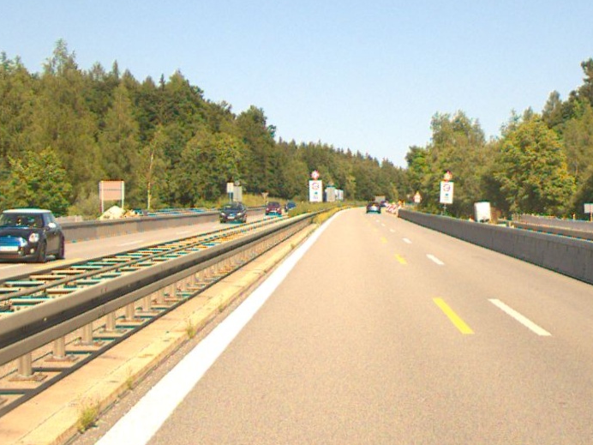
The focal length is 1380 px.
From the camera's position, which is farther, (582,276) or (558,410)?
(582,276)

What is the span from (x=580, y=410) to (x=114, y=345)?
16.7 feet

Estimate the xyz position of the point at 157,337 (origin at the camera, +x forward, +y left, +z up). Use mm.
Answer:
(13918, 1379, -1094)

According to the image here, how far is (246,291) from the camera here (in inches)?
878

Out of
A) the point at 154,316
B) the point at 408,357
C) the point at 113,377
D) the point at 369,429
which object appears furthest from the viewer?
the point at 154,316

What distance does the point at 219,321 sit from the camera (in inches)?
656

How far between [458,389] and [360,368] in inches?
55.9

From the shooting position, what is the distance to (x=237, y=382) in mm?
11285

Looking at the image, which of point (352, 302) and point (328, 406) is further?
point (352, 302)

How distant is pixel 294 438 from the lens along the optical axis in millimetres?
8714

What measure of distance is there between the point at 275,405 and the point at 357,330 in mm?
5942

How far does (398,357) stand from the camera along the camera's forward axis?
522 inches

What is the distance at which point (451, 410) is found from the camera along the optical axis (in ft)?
32.5

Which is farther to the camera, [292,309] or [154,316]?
[292,309]

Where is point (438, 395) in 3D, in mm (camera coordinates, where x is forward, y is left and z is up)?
(10624, -1096, -1269)

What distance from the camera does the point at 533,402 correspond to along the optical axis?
1044cm

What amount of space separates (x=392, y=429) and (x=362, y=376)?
275 centimetres

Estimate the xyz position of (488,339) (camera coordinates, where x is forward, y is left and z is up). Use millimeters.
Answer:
(15120, -2108, -1224)

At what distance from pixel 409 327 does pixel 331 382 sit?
4990 millimetres

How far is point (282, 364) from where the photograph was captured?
12626 mm

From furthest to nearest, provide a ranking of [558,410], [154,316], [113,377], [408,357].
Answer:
[154,316], [408,357], [113,377], [558,410]

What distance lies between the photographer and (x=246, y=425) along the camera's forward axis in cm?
918

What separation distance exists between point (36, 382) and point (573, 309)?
10367 mm
